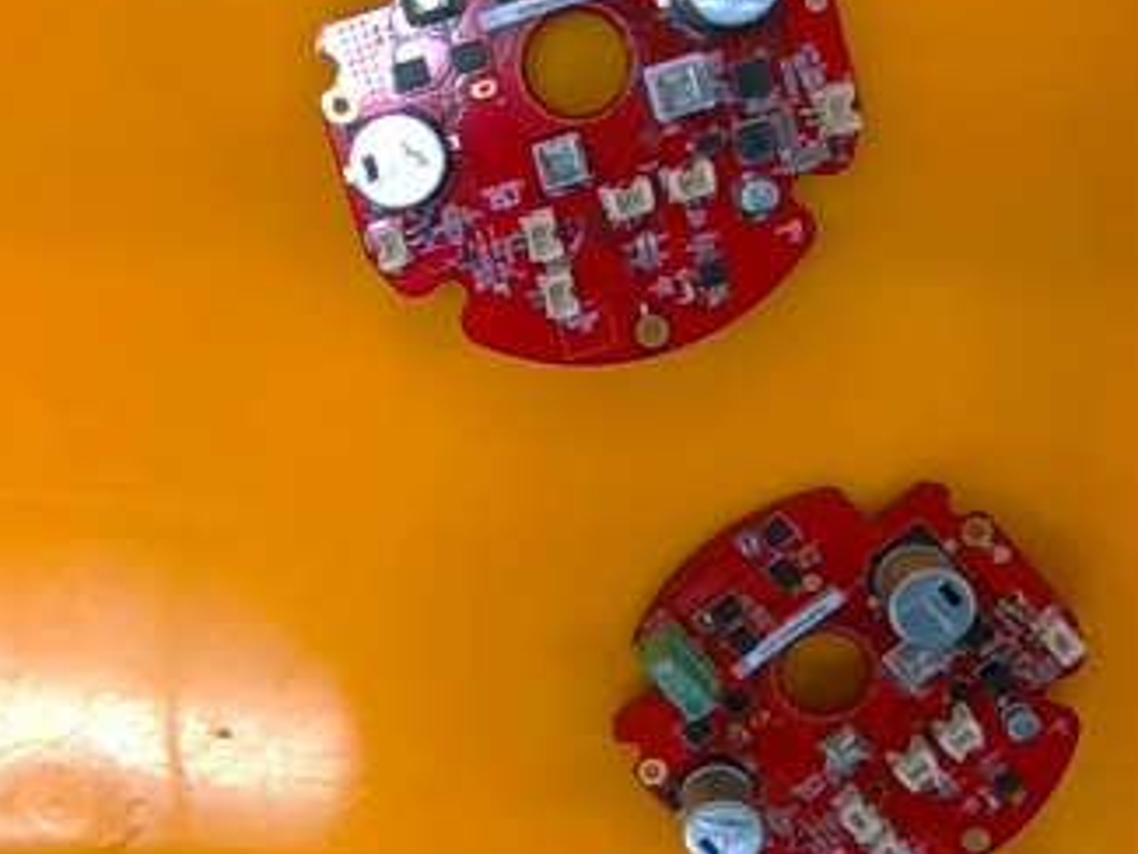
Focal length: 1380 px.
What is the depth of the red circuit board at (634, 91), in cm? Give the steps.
Physical span ~ 9.1 cm
Edges: (340, 165), (843, 39)
Span in pixels = sqrt((843 - 340)**2 + (165 - 39)**2) = 519 px
Distance from the camera = focal length * physical span / span in pixels = 1380 * 9.1 / 519 = 24.2 cm
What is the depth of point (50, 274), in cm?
26.7
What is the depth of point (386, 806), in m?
0.308
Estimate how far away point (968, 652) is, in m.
0.277
